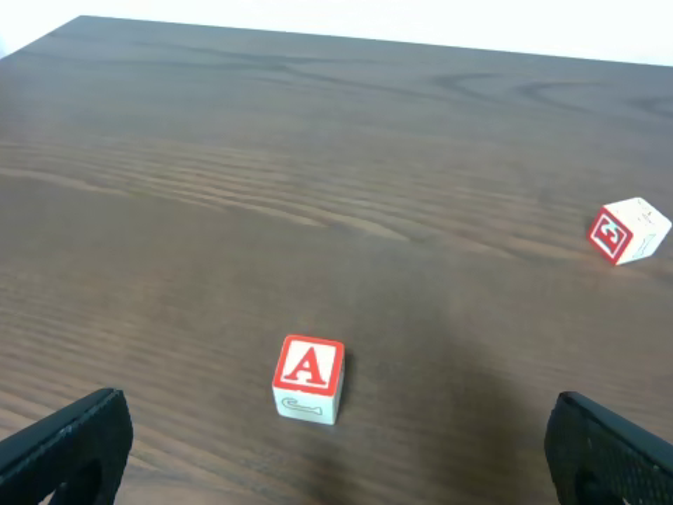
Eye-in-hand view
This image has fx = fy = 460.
Depth reading at the spot at (112, 190)? Measure in mm.
Answer: about 363 mm
nearer the camera? the spot at (483, 422) or the spot at (440, 337)
Answer: the spot at (483, 422)
How far is the spot at (440, 275) from where the picture was taken? Measure in mm.
Answer: about 298 mm
Kindly provide the distance between the spot at (44, 458) and the spot at (440, 275). Measure in mm.
Answer: about 256 mm
For this photo, is the spot at (59, 215) or the spot at (44, 458) closer to the camera?
Answer: the spot at (44, 458)
Depth reading at the spot at (89, 183)? Measure in mm.
Answer: about 369 mm
